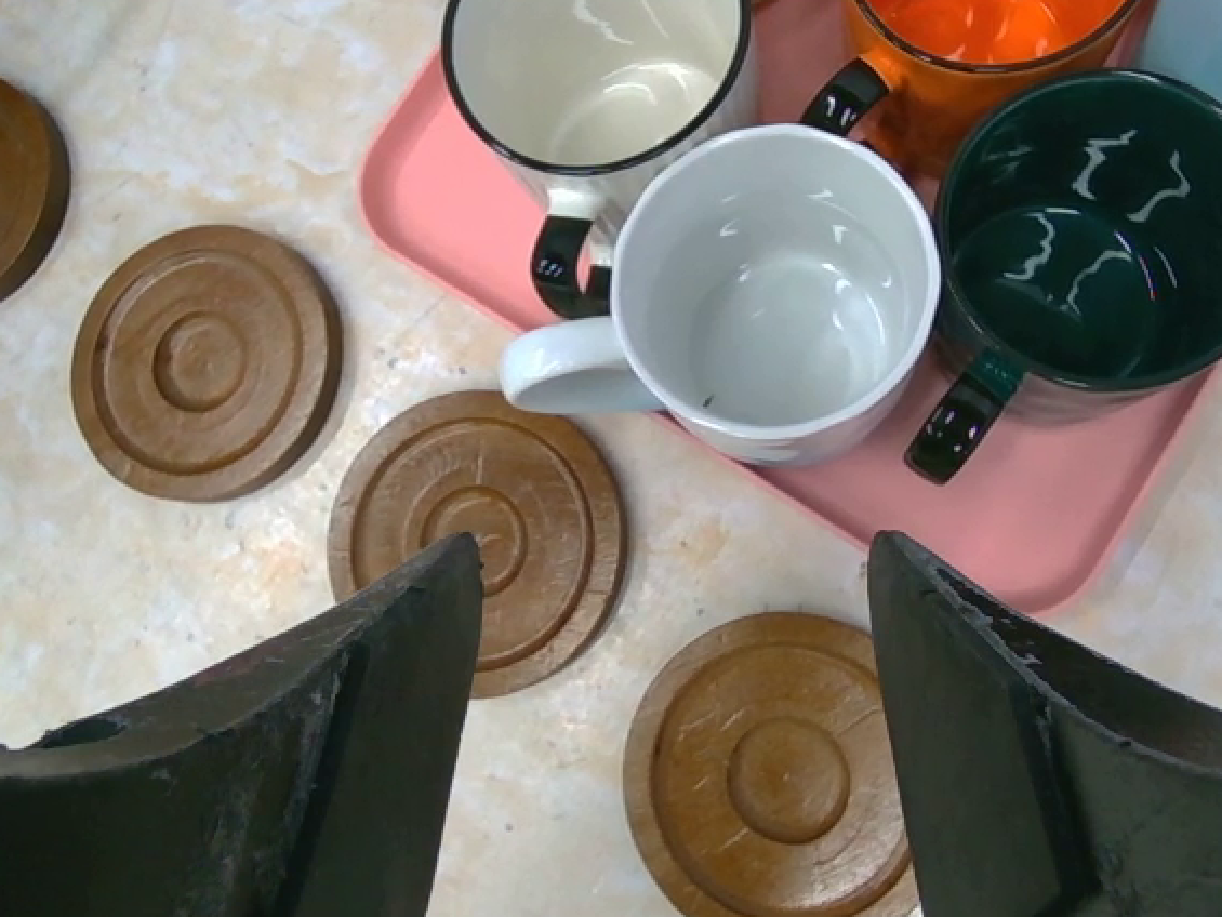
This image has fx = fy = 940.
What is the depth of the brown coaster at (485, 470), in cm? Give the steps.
Actual span ≈ 10.9 cm
Opposite edges: (365, 449), (605, 615)
Apparent span = sqrt((605 - 365)^2 + (615 - 449)^2) = 292 px
Depth = focal length * actual span / apparent span = 940 * 10.9 / 292 = 35.1 cm
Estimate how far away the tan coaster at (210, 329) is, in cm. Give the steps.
Actual span ≈ 10.8 cm
Opposite edges: (163, 496), (251, 231)
Apparent span = sqrt((251 - 163)^2 + (496 - 231)^2) = 279 px
Depth = focal length * actual span / apparent span = 940 * 10.8 / 279 = 36.4 cm
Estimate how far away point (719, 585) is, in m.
0.330
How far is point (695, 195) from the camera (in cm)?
27.2
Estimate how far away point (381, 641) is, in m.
0.099
